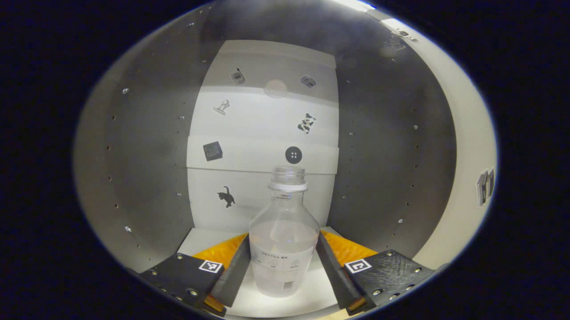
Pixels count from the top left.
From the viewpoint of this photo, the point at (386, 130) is 204 millimetres away.
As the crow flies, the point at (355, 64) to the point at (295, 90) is 197 millimetres.
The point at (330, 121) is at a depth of 357 millimetres.
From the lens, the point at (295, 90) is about 333 millimetres away.
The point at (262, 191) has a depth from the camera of 322 millimetres.
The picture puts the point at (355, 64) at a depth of 258 millimetres.
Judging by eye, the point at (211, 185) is 293 millimetres from the camera.
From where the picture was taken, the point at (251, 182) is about 315 millimetres away.
